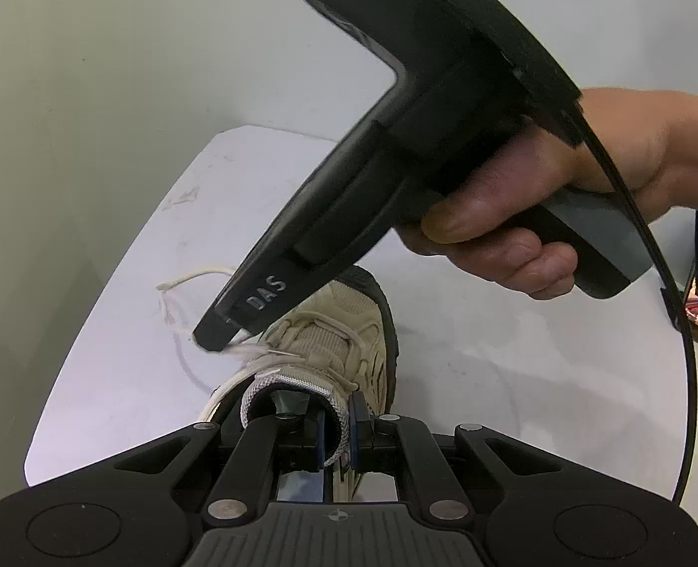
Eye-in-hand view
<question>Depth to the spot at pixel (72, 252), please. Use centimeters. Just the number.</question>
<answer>59.3</answer>
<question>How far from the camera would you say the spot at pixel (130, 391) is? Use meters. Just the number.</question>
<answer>0.253</answer>
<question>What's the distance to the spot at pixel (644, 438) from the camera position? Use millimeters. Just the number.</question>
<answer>276</answer>
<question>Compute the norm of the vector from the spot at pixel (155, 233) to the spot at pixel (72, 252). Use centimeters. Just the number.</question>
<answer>40.4</answer>
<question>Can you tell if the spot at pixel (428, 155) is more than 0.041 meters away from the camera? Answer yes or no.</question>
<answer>yes</answer>
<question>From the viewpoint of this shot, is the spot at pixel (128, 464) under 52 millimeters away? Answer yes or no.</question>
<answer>no</answer>
